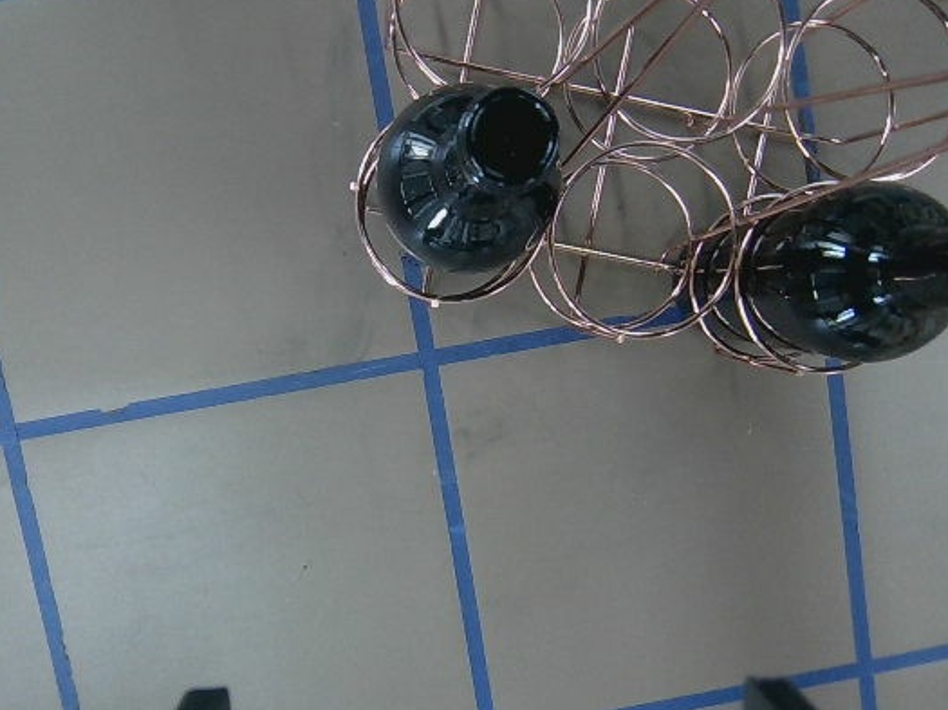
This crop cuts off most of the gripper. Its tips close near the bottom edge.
the bottle @ (470,174) approach-axis distance ahead of gripper (meters) = 0.08
the bottle @ (470,174) height off gripper centerline, wrist view (meters; count up as positive) = +0.11
